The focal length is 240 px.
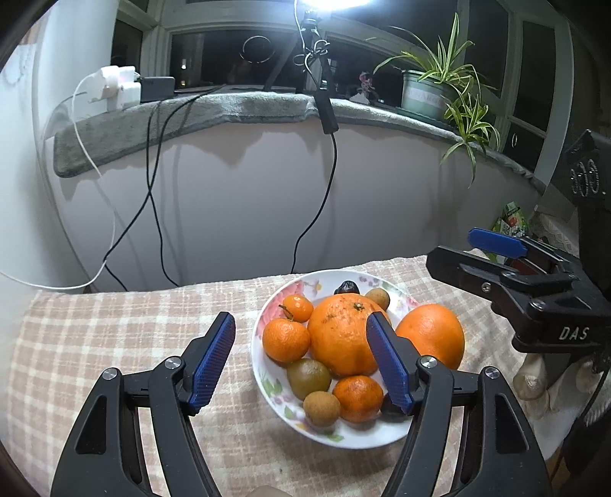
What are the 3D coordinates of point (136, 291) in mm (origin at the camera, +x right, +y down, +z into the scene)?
(-355, 79, 413)

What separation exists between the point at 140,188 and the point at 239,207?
0.169m

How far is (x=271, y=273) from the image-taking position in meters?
0.484

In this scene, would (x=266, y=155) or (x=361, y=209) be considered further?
(x=361, y=209)

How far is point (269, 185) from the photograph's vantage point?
1.182 feet

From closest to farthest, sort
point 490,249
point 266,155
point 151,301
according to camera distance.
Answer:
1. point 490,249
2. point 151,301
3. point 266,155

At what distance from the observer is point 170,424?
0.044m

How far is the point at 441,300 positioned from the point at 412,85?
17.45 inches

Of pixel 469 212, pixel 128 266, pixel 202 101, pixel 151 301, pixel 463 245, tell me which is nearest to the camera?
pixel 151 301

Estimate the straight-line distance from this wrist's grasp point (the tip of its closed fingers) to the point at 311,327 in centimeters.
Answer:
5.5

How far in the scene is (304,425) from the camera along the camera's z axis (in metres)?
0.131

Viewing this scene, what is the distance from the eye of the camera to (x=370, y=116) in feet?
1.026

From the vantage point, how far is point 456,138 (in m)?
0.371

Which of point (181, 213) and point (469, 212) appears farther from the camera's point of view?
point (469, 212)

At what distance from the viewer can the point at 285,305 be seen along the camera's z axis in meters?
0.205

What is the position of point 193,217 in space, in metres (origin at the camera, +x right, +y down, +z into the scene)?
(-0.179, -0.061, 0.359)

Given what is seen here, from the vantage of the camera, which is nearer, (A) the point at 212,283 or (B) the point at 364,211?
(A) the point at 212,283

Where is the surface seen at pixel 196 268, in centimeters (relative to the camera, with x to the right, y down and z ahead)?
(-20.4, 2.7, 42.5)

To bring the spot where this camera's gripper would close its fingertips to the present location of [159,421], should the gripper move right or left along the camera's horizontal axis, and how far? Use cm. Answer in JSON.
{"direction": "left", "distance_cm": 4.0}

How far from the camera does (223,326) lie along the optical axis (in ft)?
0.334

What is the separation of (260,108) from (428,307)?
304 mm

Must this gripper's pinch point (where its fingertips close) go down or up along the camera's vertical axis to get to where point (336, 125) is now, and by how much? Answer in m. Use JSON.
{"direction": "up", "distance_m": 0.208}

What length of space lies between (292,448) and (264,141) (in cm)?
36.3

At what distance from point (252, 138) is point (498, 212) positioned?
79.6cm

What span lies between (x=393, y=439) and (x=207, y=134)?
39.3 cm

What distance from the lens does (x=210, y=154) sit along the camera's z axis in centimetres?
30.1

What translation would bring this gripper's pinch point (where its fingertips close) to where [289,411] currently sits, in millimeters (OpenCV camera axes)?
(-8, 75, 9)
